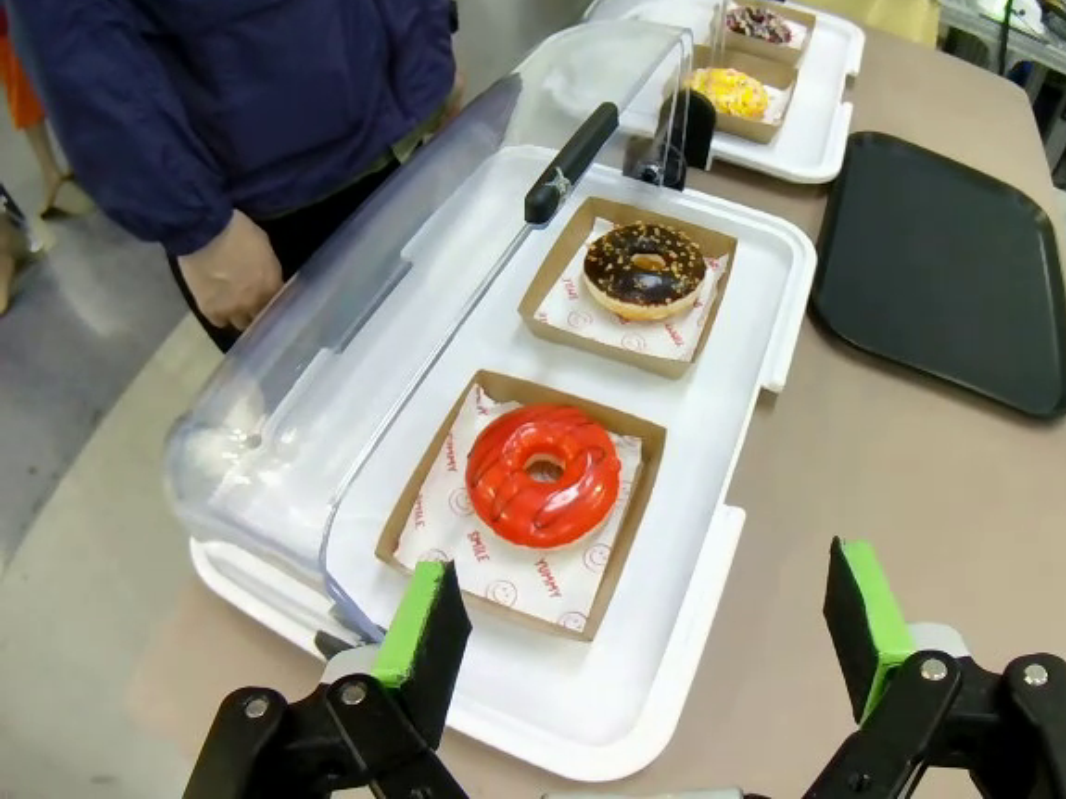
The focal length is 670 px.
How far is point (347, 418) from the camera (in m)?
0.237
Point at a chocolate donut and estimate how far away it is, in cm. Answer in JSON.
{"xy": [644, 269], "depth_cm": 49.0}
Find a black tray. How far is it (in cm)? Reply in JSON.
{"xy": [937, 279], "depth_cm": 56.4}
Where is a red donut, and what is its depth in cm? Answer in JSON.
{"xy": [533, 512], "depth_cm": 36.8}
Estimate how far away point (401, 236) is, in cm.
29.8
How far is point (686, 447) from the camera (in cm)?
43.8
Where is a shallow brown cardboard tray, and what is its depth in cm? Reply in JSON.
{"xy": [714, 243], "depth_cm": 53.4}
